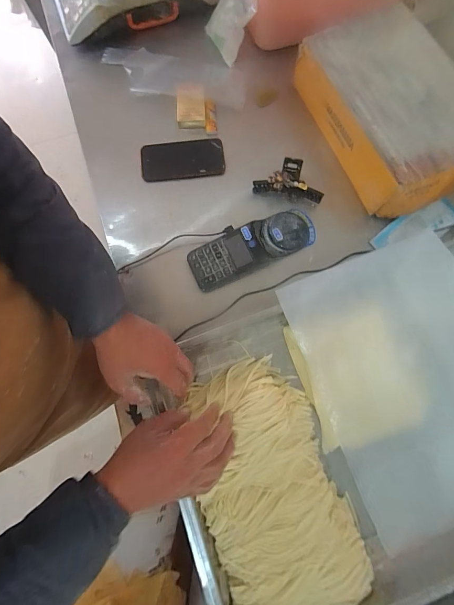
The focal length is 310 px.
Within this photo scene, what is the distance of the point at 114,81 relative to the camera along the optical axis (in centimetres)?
55.3

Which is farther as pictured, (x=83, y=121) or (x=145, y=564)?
(x=145, y=564)

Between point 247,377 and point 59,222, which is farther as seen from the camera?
point 247,377

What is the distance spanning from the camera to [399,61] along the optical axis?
1.554 ft

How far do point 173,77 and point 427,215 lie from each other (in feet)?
1.828

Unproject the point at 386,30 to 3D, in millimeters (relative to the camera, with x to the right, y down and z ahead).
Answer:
(277, -477, 473)

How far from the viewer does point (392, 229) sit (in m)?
0.554

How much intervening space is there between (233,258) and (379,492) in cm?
40.5

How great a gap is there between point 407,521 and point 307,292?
13.75 inches

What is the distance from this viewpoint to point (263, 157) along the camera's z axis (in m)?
0.570

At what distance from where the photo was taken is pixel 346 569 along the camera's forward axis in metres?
0.474

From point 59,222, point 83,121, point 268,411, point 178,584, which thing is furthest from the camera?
point 178,584

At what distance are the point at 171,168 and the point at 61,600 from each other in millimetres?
564

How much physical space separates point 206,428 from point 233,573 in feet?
0.711

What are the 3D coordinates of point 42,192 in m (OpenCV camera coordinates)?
(-0.196, -0.121, 0.308)

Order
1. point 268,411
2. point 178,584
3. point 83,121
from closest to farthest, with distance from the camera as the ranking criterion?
1. point 268,411
2. point 83,121
3. point 178,584

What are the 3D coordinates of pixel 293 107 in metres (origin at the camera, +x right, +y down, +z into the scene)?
(0.132, -0.398, 0.570)

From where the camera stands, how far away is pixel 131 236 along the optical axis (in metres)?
0.535

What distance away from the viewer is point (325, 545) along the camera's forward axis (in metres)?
0.470

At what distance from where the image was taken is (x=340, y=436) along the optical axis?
0.515 meters

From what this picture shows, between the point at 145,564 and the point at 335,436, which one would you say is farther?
the point at 145,564

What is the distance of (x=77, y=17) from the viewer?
0.524 metres

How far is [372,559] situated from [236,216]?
1.750 feet
